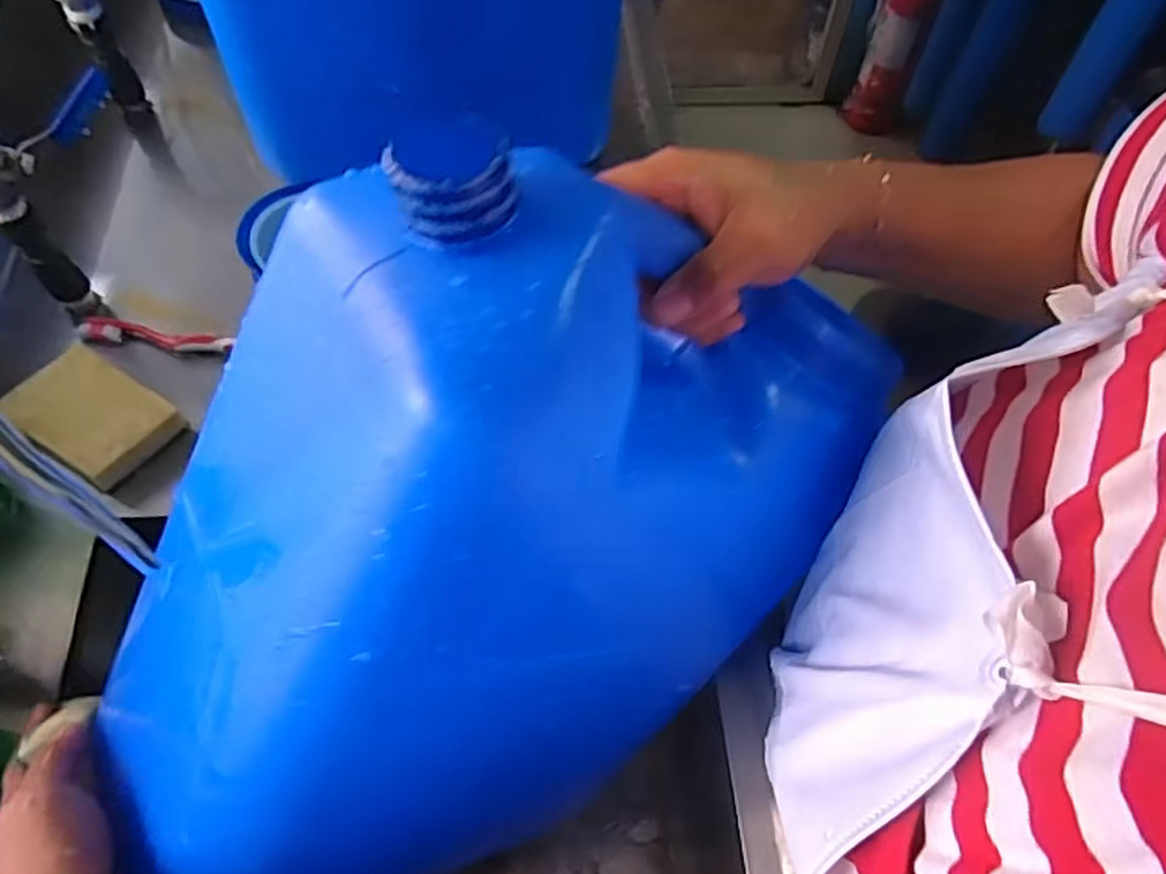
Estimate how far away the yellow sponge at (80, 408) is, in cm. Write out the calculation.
Opposite edges: (34, 373), (153, 458)
Physical span ≈ 10.8 cm
Span in the image = √((153 - 34)² + (458 - 373)²) = 146 px
Focal length ≈ 750 px
Depth = focal length · physical span / span in the image = 750 · 10.8 / 146 = 55.5 cm
